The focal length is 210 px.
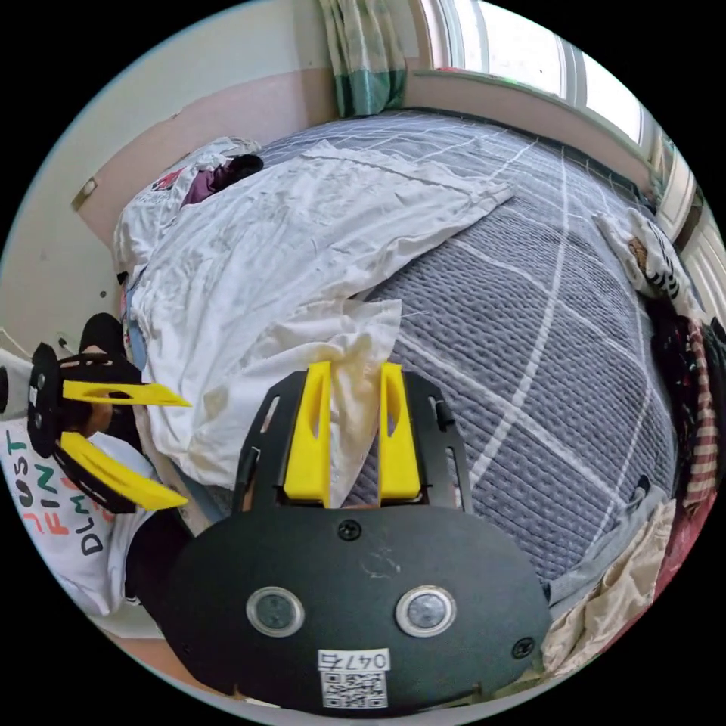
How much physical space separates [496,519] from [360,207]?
0.451 meters

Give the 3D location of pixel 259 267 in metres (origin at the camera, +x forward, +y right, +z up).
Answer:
(0.273, -0.156, 0.147)

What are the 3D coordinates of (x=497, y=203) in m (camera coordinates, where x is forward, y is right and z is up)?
(0.276, 0.243, 0.299)

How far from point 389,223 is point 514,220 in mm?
220

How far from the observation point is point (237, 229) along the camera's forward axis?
33.5 cm

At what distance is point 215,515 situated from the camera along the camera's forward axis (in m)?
0.159

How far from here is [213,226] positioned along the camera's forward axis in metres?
0.369

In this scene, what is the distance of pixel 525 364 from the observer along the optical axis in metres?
0.177

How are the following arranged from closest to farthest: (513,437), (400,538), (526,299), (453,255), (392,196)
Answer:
(400,538), (513,437), (526,299), (453,255), (392,196)

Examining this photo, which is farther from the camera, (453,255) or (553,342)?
(453,255)

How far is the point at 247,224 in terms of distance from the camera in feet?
1.101

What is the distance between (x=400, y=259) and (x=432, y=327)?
0.320ft

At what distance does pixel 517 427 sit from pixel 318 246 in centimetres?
32.7

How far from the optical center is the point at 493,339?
0.191 m

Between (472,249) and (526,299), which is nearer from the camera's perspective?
(526,299)

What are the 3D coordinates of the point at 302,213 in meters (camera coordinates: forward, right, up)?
(0.318, -0.115, 0.278)

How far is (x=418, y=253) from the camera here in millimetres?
240

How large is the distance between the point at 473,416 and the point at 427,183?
17.35 inches

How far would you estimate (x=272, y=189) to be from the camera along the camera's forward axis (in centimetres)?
39.8

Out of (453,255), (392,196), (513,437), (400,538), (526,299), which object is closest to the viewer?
(400,538)

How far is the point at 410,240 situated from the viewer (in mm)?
244

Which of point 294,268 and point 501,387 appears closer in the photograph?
point 501,387

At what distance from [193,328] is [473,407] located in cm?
36.6
